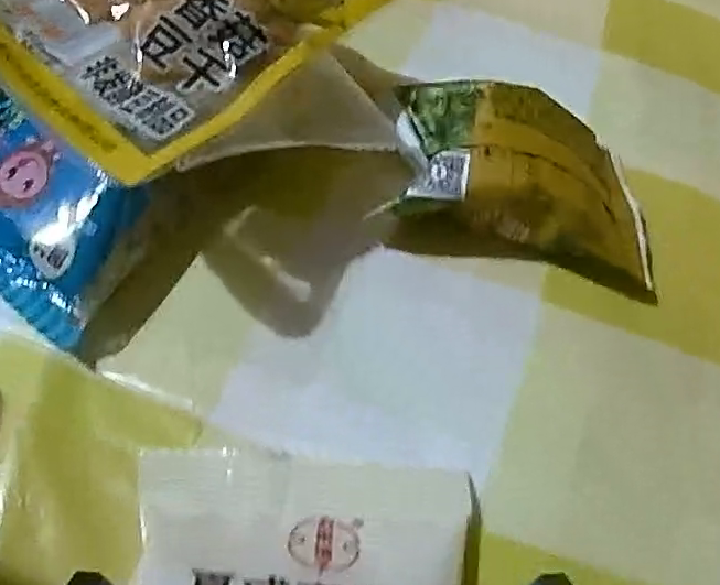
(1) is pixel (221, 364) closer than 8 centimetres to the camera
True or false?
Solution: False
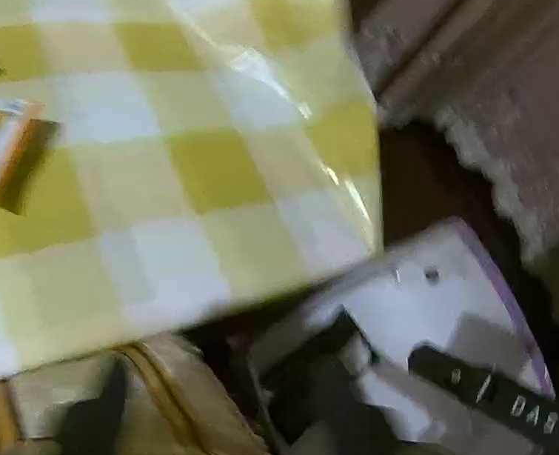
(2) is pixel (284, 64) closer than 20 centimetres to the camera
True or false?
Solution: False
